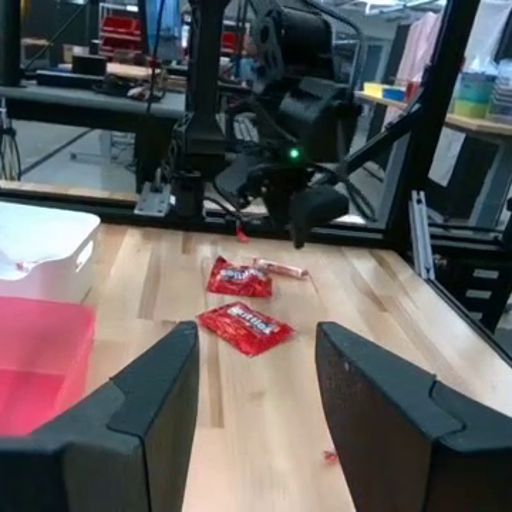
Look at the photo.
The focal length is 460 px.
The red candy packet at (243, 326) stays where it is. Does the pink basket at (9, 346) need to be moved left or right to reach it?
right

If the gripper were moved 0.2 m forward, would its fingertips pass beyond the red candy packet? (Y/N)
N

